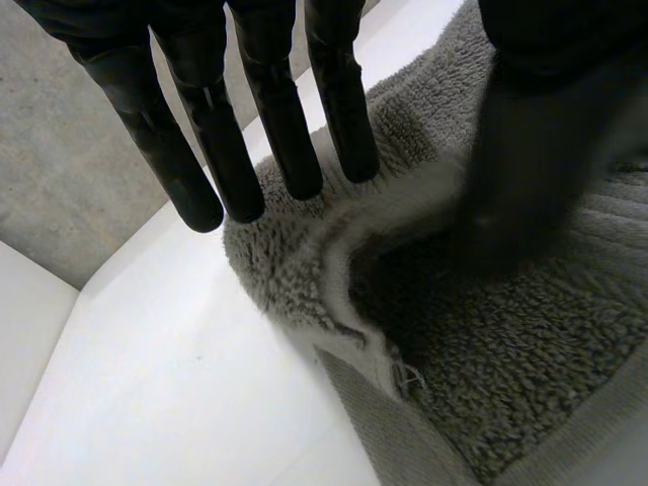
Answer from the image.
- What's the range from the camera to the spot at pixel (44, 344)?
- Approximately 46.2 cm.
- What's the range from the camera to the spot at pixel (60, 195)?
- Approximately 55.3 cm.
- What's the range from the camera to the spot at pixel (52, 108)?
- Approximately 51.4 cm.
